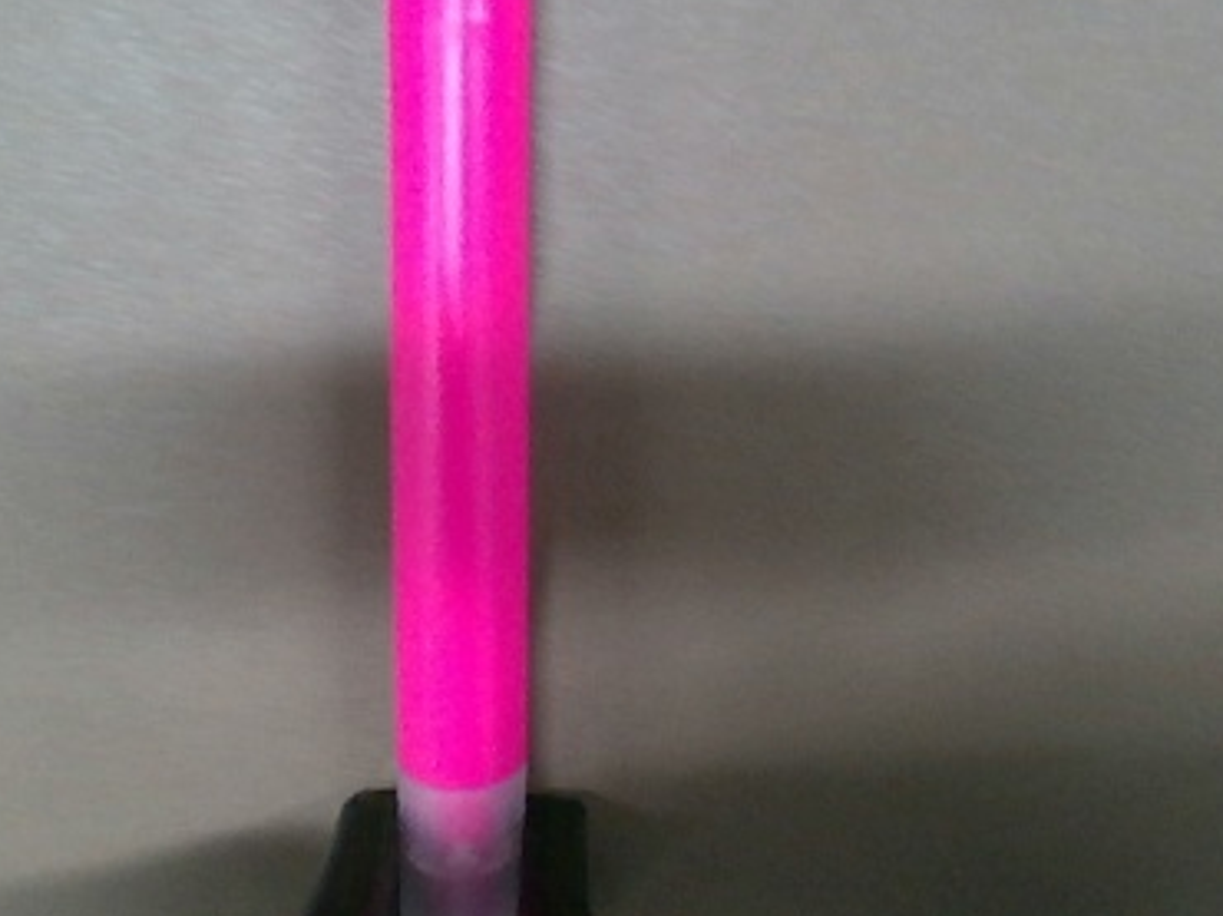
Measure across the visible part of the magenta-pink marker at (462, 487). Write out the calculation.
Real size ≈ 1.4 cm
Edge pixels: (391, 487), (527, 487)
Apparent size = 527 - 391 = 136 px
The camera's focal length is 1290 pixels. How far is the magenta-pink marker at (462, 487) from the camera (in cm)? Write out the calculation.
Distance = focal length · real size / apparent size = 1290 · 1.4 / 136 = 13.3 cm
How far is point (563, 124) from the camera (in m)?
0.142
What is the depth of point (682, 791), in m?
0.153
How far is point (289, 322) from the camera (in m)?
0.144
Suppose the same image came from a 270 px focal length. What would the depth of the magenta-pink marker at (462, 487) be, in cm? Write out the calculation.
Distance = focal length · real size / apparent size = 270 · 1.4 / 136 = 2.8 cm
